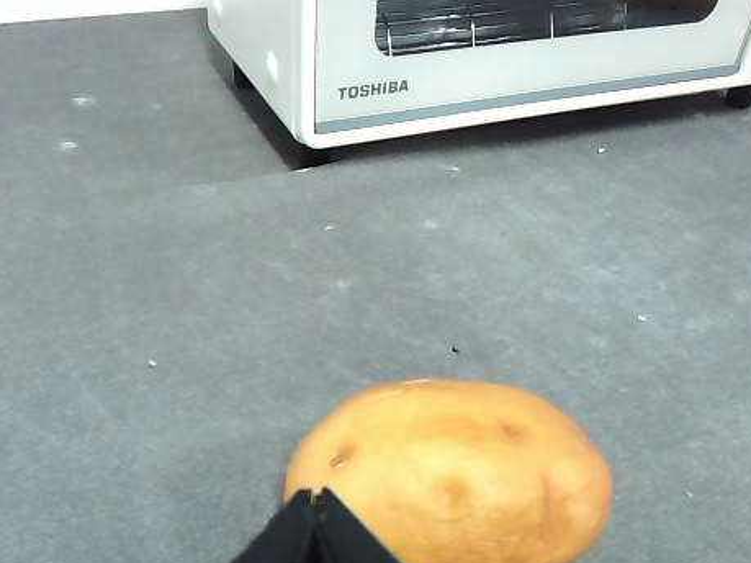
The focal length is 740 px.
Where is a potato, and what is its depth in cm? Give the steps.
Position in the image: (452, 483)
Edges: (339, 404), (583, 551)
Apparent span = sqrt((583 - 339)**2 + (551 - 404)**2) = 285 px
Physical span ~ 7.8 cm
Depth = focal length * physical span / apparent span = 740 * 7.8 / 285 = 20.3 cm
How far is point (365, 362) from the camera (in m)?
0.31
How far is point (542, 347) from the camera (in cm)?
32.0
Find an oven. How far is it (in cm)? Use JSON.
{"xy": [498, 38], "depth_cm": 41.7}
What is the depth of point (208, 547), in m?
0.24
